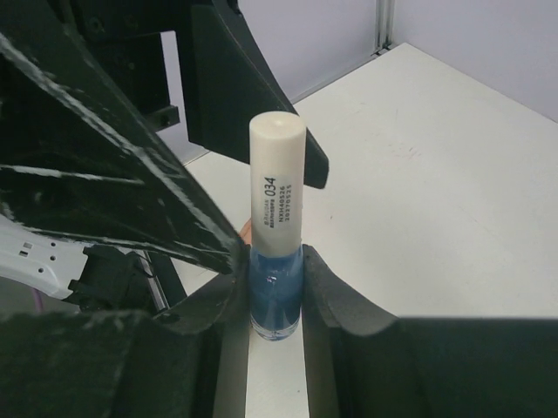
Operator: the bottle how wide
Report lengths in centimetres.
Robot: 1.5
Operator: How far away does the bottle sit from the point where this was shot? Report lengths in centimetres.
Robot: 8.8
